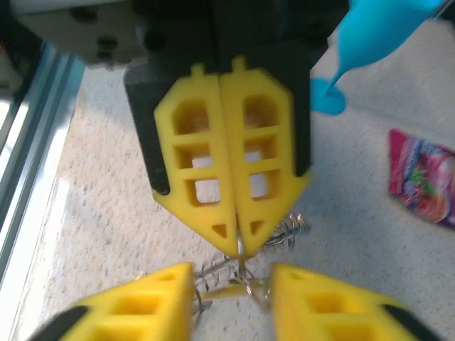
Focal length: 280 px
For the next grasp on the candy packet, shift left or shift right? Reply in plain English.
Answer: Right for the candy packet.
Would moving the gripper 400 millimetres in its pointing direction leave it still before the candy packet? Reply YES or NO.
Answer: NO.
